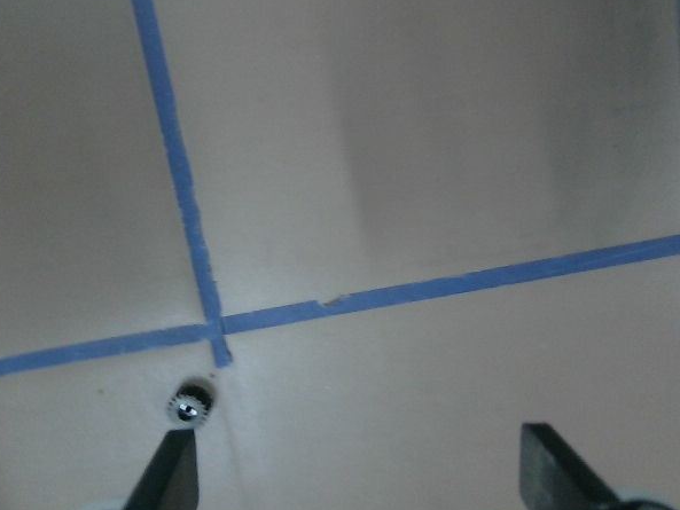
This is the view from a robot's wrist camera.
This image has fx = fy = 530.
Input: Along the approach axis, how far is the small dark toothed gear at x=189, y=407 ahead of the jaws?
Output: 12.5cm
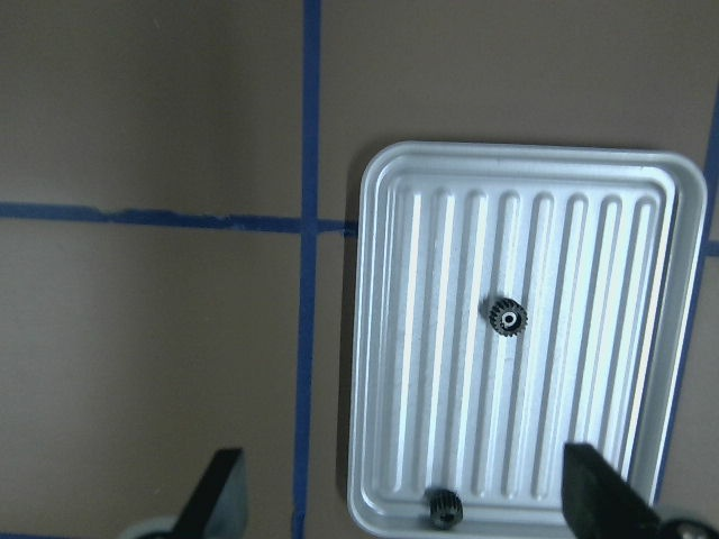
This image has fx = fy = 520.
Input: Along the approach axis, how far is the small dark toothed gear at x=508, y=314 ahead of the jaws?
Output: 16.4cm
